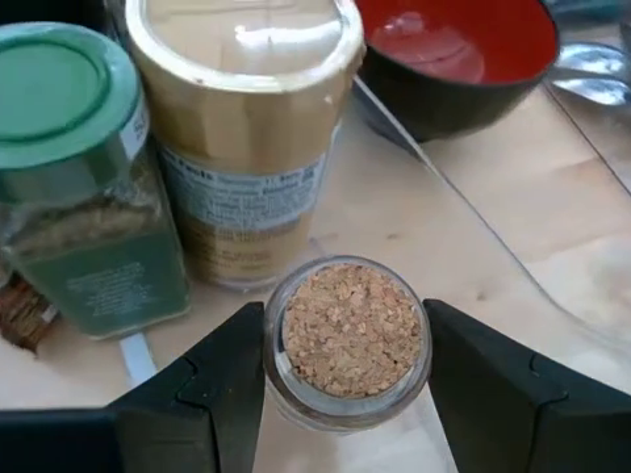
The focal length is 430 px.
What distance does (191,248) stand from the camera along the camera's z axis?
160mm

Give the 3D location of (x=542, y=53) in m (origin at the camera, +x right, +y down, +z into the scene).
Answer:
(0.108, -0.087, 0.206)

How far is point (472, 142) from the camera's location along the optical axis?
0.256 metres

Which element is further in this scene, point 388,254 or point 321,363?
point 388,254

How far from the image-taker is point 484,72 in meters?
0.226

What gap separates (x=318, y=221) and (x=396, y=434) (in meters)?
0.101

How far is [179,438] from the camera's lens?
0.050 m

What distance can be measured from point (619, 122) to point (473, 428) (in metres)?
0.288

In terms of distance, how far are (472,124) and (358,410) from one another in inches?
6.53

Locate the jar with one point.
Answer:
[351, 339]

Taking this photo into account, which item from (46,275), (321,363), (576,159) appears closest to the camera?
(321,363)

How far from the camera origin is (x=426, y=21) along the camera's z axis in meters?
0.240

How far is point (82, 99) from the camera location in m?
0.086

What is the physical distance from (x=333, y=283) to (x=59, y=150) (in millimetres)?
61

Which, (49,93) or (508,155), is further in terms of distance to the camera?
(508,155)

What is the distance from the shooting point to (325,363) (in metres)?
0.084

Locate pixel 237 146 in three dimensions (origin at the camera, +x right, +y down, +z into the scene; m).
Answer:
(-0.020, -0.022, 0.106)

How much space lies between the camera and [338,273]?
0.307 feet
